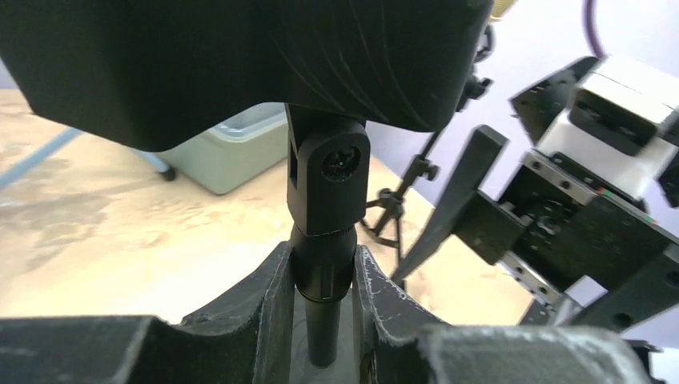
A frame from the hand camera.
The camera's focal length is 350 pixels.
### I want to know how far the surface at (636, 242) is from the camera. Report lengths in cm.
18.7 centimeters

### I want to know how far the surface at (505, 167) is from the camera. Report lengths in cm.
62.0 centimeters

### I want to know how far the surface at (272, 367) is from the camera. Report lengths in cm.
8.3 centimeters

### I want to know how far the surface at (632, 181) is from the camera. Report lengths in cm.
19.1 centimeters

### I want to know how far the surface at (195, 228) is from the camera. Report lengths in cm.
43.0 centimeters

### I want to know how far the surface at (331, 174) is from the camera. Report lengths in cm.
9.6 centimeters

